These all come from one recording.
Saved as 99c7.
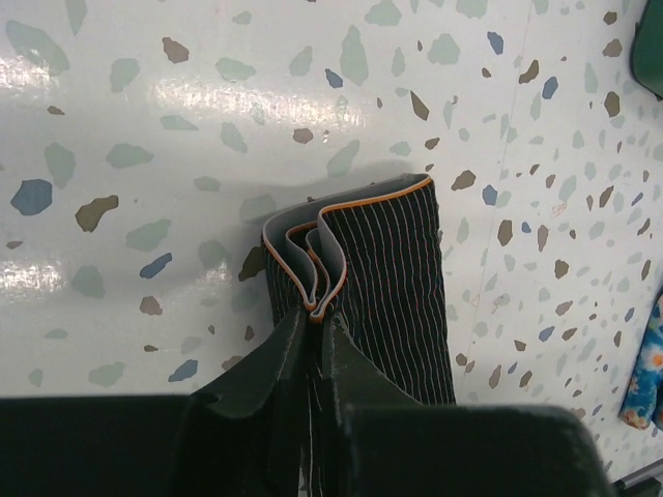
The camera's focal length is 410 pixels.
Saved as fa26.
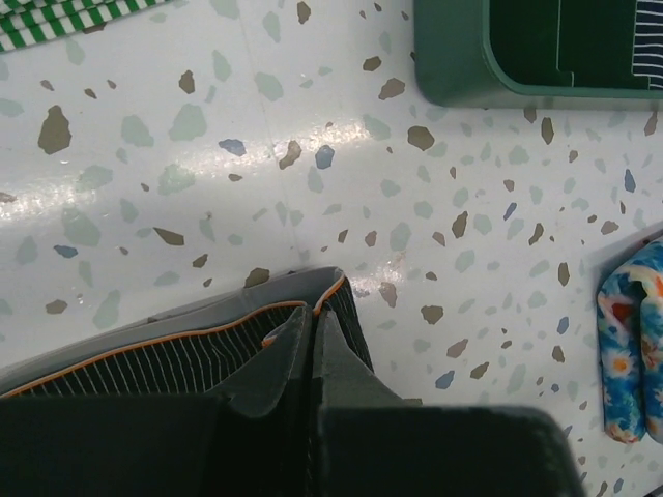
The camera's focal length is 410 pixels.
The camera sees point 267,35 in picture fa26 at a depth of 24 centimeters.
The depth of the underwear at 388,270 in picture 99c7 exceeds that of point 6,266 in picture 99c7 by 6 centimeters.
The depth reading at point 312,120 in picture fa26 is 25 centimeters.
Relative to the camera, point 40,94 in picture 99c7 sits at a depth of 15 centimeters.
